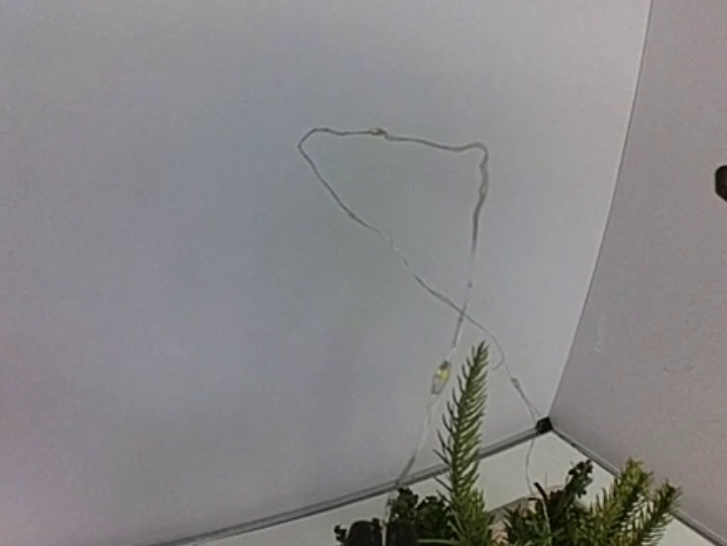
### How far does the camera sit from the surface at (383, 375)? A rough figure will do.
70 centimeters.

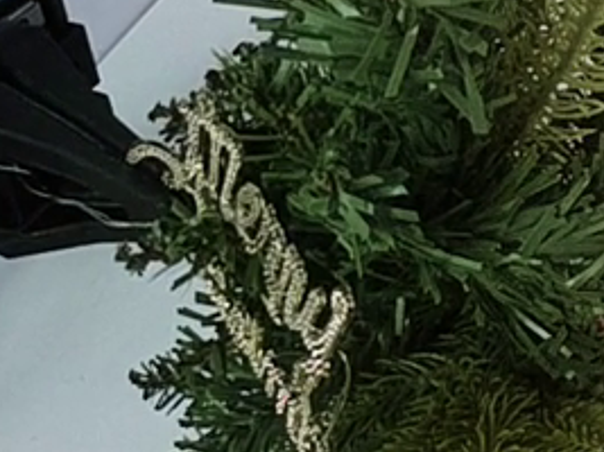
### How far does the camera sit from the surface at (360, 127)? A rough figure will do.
15 centimeters.

